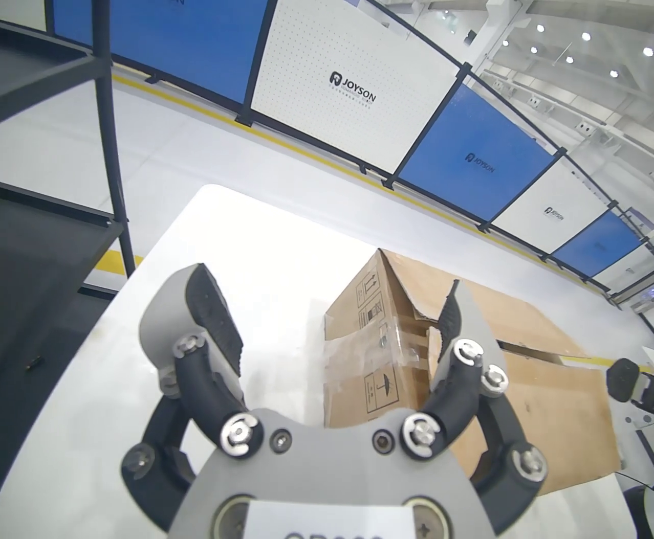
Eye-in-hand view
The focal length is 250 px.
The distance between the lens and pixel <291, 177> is 1.8 m.
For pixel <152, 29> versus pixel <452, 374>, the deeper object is pixel <152, 29>.
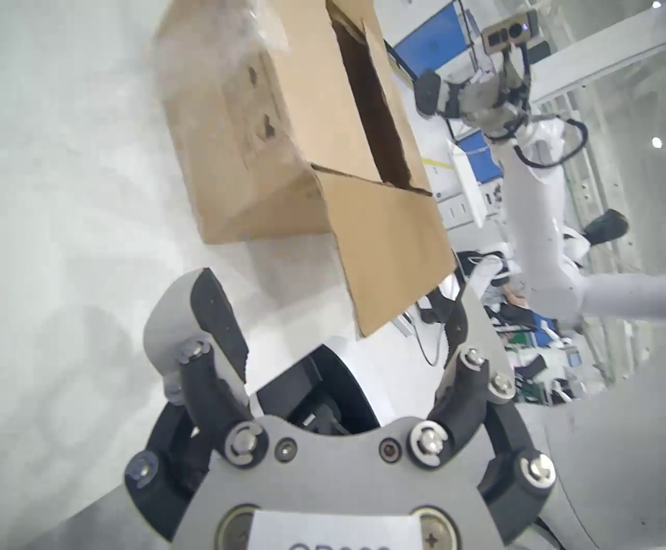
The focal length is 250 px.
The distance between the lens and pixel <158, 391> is 0.2 m.
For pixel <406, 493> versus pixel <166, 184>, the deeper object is pixel <166, 184>.
